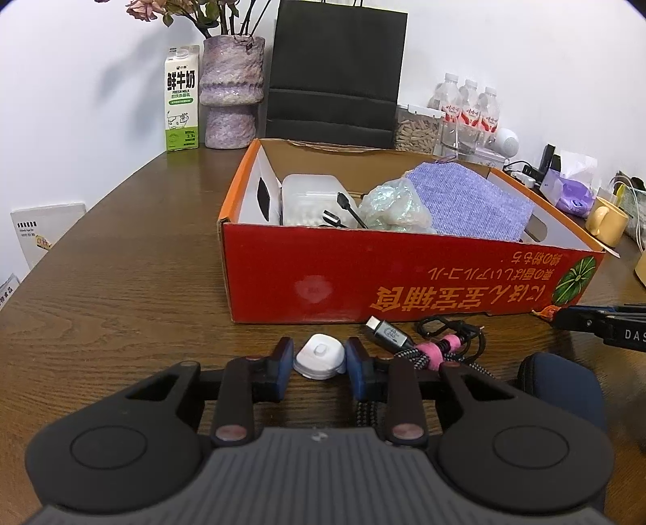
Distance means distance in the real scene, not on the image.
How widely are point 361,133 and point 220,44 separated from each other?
1.106ft

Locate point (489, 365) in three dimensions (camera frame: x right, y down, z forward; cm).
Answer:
(11.5, 6.5, 17.5)

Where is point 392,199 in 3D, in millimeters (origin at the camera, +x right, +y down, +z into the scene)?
(55, -55, 225)

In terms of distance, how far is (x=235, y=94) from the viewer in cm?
49.0

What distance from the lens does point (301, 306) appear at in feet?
0.597

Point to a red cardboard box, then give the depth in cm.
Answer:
(404, 279), 17.4 cm

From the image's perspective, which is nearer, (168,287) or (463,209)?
(168,287)

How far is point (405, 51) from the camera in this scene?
1.814 ft

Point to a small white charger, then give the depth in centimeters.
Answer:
(320, 356), 15.5 centimeters

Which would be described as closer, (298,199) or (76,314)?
(76,314)

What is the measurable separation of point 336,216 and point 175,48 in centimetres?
56.3

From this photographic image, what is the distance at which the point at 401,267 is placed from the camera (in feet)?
0.553

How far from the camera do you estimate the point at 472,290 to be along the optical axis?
0.617 ft

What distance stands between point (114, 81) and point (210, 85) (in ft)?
1.088

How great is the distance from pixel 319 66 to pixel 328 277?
0.508 m

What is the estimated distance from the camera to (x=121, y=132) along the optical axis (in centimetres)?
59.6

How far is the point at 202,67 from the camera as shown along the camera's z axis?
485 millimetres

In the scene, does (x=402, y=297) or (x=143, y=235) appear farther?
(x=143, y=235)

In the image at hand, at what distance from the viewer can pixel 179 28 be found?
472mm
